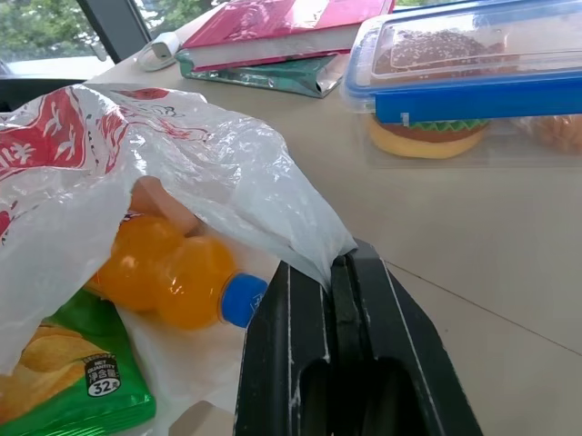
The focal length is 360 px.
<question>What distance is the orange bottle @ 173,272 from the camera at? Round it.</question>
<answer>18cm.</answer>
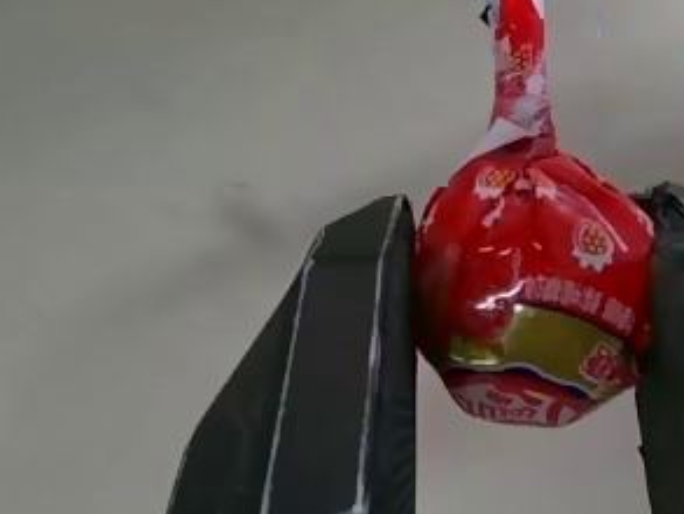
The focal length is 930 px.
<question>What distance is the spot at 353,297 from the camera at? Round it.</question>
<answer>7cm.</answer>
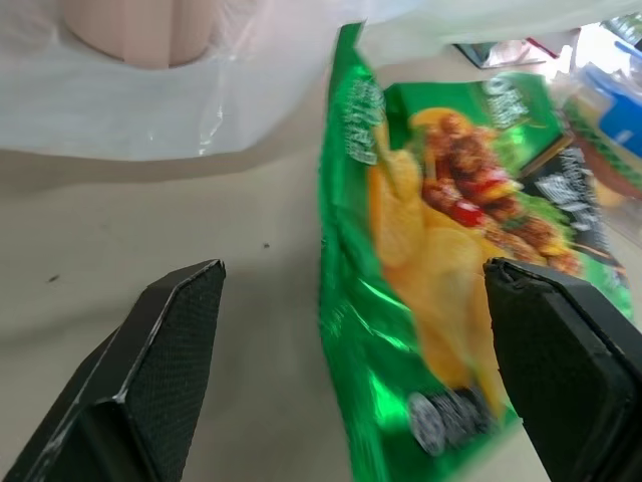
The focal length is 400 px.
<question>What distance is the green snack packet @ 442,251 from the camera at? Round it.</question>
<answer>13cm.</answer>
